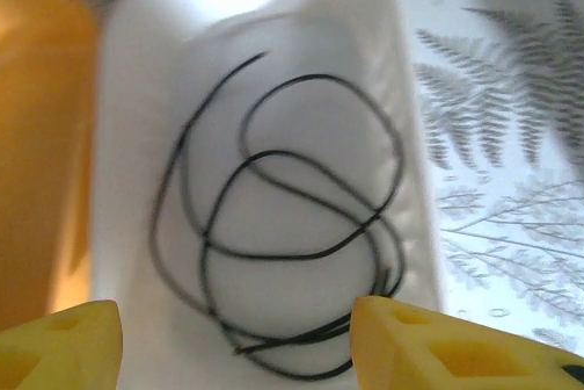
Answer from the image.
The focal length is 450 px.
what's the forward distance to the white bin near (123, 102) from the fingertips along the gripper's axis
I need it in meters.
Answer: around 0.171 meters
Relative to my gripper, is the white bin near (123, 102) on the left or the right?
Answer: left
